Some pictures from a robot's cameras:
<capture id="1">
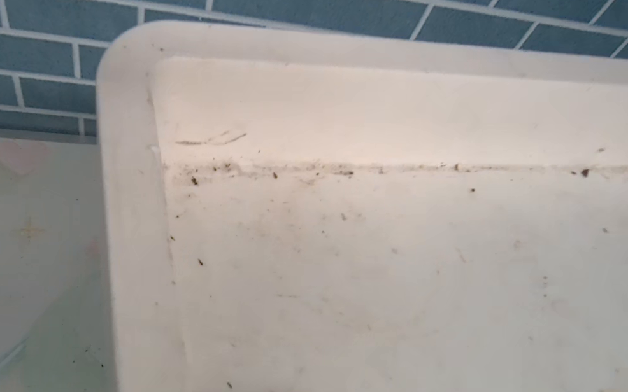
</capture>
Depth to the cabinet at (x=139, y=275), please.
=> about 8.7 centimetres
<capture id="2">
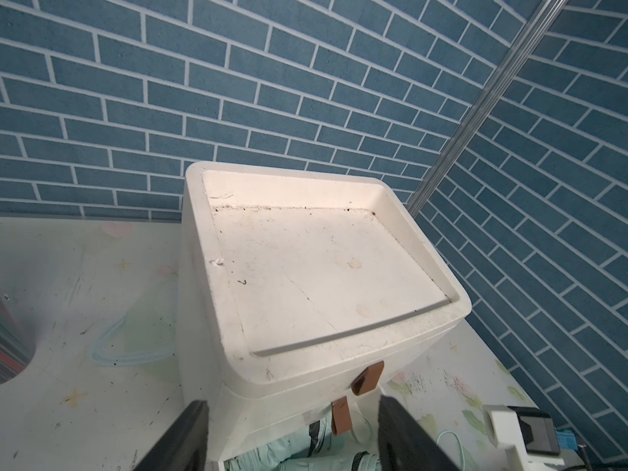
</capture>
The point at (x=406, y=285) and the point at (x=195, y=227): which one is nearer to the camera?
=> the point at (x=195, y=227)
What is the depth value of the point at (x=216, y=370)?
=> about 16.7 centimetres
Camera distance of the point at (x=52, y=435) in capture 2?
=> about 25.9 centimetres
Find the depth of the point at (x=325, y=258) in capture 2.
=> about 26.4 centimetres
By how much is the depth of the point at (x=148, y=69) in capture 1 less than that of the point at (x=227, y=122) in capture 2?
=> 38.9 centimetres
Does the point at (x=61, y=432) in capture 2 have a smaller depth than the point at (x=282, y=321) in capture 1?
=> nope
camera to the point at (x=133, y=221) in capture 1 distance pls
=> about 9.4 centimetres
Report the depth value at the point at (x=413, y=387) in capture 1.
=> about 12.4 centimetres
